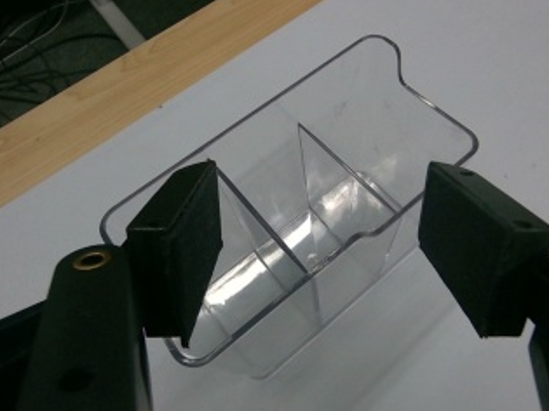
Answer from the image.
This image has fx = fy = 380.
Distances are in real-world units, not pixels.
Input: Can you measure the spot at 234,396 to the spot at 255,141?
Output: 12.7cm
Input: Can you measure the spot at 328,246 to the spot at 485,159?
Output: 11.4cm
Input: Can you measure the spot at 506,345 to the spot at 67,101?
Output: 36.6cm
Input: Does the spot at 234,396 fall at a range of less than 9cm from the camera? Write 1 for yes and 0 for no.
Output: 0
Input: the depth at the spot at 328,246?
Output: 21.9cm
